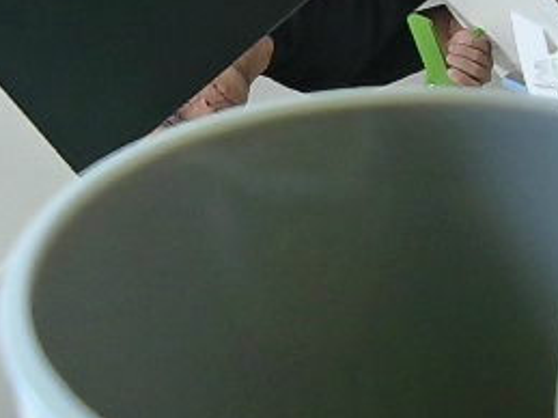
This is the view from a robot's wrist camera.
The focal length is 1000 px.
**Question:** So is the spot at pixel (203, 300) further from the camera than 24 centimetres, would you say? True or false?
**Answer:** false

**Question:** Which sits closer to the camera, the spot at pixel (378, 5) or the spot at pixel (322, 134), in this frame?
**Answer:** the spot at pixel (322, 134)

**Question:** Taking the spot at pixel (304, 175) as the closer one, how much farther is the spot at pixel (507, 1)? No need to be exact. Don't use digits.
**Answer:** one hundred five centimetres

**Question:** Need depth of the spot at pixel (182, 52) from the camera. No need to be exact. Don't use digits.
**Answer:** sixty-nine centimetres

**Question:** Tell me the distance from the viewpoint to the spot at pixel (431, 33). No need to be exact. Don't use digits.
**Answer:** one hundred forty centimetres

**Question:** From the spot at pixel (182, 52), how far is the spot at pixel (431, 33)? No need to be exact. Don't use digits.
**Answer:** seventy-eight centimetres

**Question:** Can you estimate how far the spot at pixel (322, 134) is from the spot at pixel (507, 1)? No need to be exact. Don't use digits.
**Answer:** one hundred eleven centimetres

